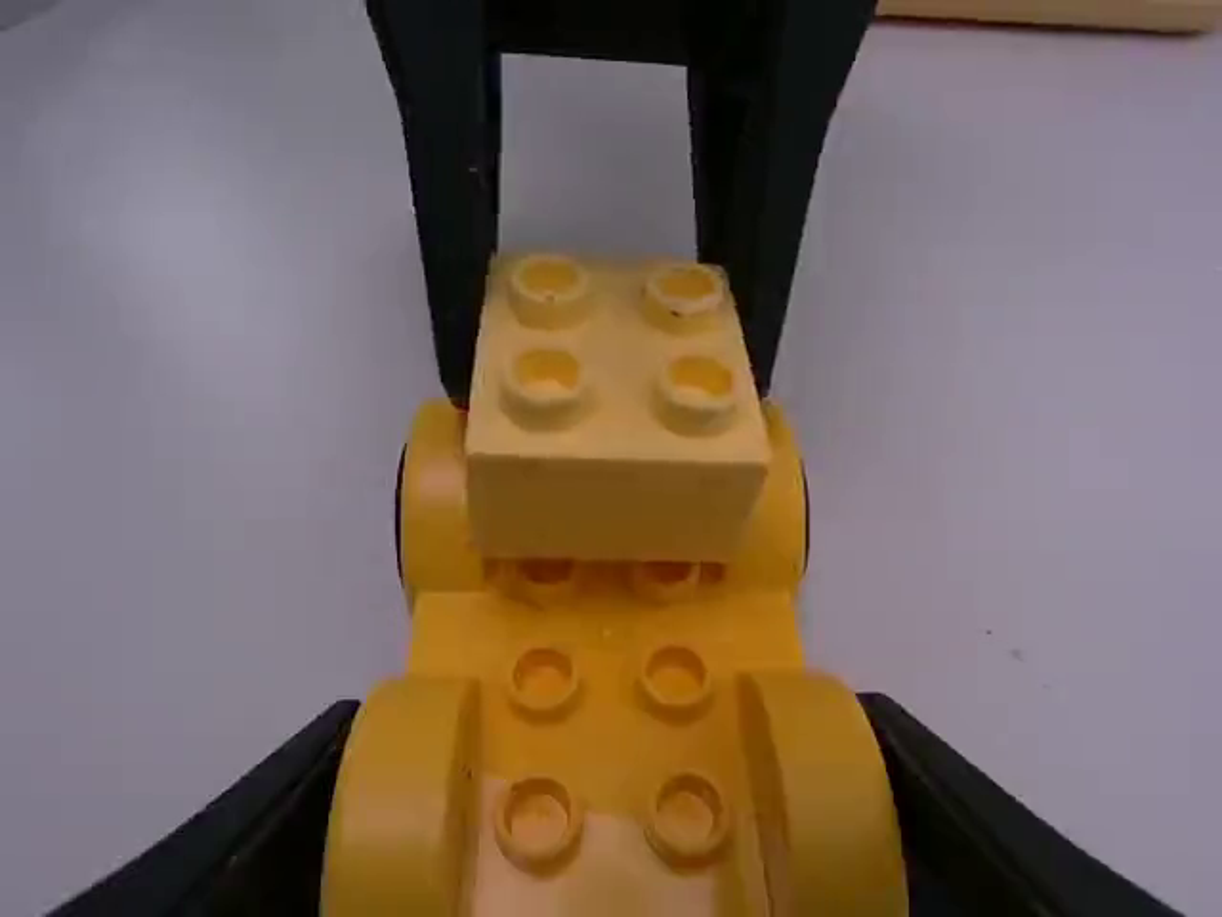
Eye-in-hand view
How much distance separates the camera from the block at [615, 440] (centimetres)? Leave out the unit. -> 8.1
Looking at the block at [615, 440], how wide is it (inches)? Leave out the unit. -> 1.3
